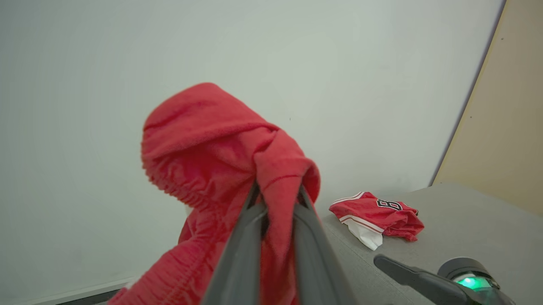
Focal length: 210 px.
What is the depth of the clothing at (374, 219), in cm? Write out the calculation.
Real size ≈ 12.8 cm
Opposite edges: (363, 243), (385, 200)
Size in the image = √((385 - 363)² + (243 - 200)²) = 48 px
Distance from the camera = focal length · real size / size in the image = 210 · 12.8 / 48 = 56.0 cm
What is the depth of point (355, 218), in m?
0.553
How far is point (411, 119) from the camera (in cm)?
107.3
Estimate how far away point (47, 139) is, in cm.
41.8
